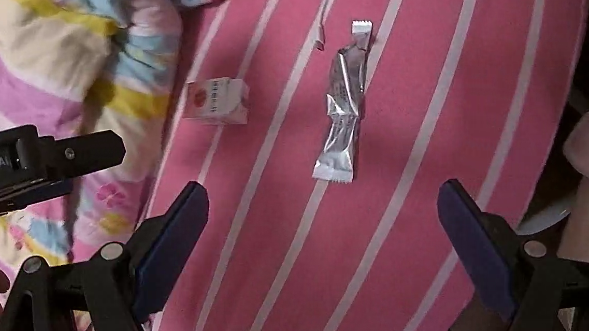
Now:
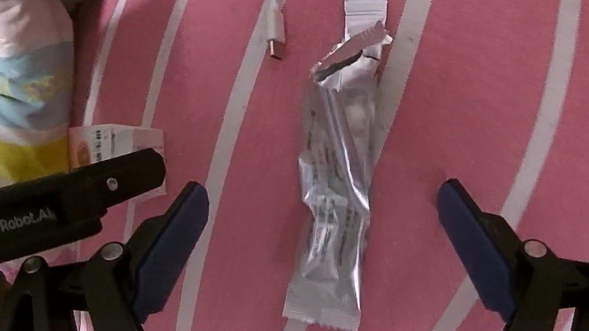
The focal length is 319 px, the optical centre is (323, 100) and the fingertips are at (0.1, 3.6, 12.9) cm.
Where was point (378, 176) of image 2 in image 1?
[364, 102]
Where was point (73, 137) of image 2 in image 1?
[194, 86]
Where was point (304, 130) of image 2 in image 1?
[331, 81]
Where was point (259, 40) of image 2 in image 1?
[310, 41]
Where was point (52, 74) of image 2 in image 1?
[171, 52]
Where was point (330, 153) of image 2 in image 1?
[342, 89]
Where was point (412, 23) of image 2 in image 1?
[383, 33]
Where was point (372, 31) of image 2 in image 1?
[363, 36]
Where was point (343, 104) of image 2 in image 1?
[348, 64]
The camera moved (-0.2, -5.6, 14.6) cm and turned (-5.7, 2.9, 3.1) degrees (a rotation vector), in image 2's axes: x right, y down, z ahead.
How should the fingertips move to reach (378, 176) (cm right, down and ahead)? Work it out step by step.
Same point in image 1: (364, 102)
Lens distortion: small
With the camera's turn undone = (364, 102) rotated by (5.7, -2.9, -3.1) degrees = (347, 68)
Shift in y = 68 - 176 = -108 px
Pixels from centre = 68 - 100 = -32 px
Depth = (focal length × move down - pixels from centre × move ahead) / shift = (319 × (-5.6) - (-32) × 14.6) / (-108) = (-1786.4 - (-467.2)) / (-108) = -1319.2 / (-108) = 12.2 cm
Right of the camera = (x - centre x) × depth / focal length = (378 - 323) × 12.2 / 319 = 2.1 cm
Down from the camera = (y - centre y) × depth / focal length = (176 - 100) × 12.2 / 319 = 2.9 cm
Offset = (right, down, depth) - fingertips = (2.1, 2.9, 12.2) - (0.1, 3.6, 12.9) = (2.0, -0.7, -0.7) cm
Between the fingers? maybe
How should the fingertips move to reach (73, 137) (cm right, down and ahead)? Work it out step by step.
Same point in image 1: (194, 86)
Lens distortion: too large to triangulate
Depth by eye ≈ 14.5 cm
Right of the camera ≈ -14.8 cm
Down from the camera ≈ 2.2 cm
Offset = (right, down, depth) - fingertips = (-14.8, 2.2, 14.5) - (0.1, 3.6, 12.9) = (-14.9, -1.4, 1.6) cm
Between the fingers? no
